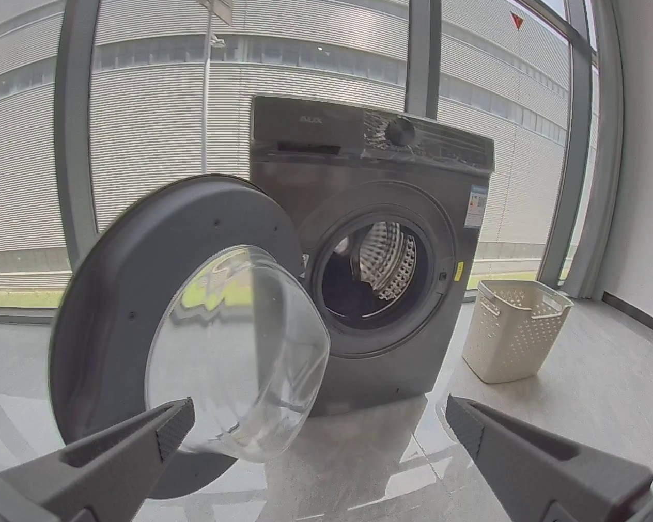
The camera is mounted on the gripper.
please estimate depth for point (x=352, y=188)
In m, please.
0.531
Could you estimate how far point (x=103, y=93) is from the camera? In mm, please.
787
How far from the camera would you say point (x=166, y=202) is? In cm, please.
21.7
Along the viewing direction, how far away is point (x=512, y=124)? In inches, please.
51.2
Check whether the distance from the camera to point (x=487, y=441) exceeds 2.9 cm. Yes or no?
Yes.
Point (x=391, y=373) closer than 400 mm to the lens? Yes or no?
No.
